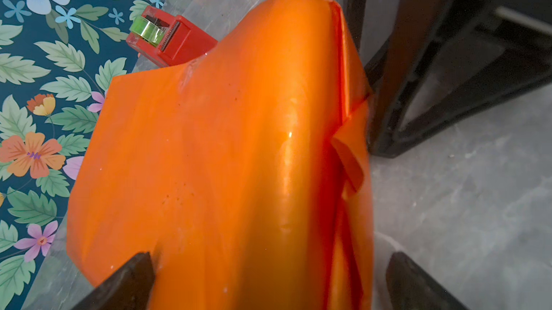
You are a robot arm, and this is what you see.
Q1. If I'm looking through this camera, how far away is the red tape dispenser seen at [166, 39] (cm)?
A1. Around 23.7cm

